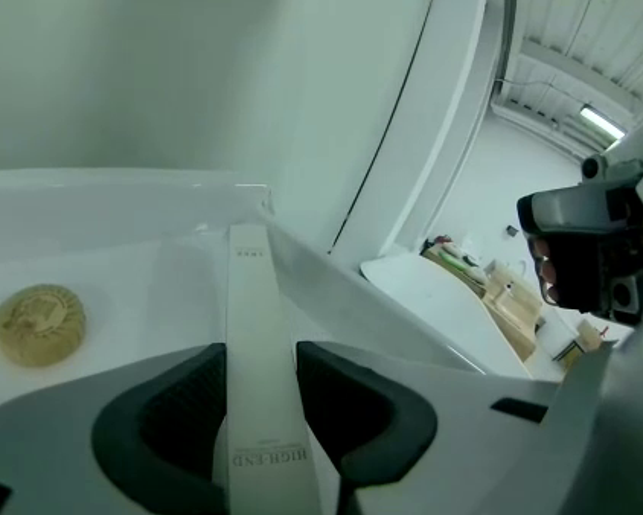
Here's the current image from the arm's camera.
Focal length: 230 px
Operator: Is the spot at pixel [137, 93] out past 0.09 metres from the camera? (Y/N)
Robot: Y
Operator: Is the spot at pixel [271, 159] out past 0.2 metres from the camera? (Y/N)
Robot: Y
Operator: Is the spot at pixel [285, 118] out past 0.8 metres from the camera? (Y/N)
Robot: N
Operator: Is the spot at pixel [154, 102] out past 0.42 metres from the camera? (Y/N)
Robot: N
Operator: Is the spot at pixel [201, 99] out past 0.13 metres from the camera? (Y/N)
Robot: Y
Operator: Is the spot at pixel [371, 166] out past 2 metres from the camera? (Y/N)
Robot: N
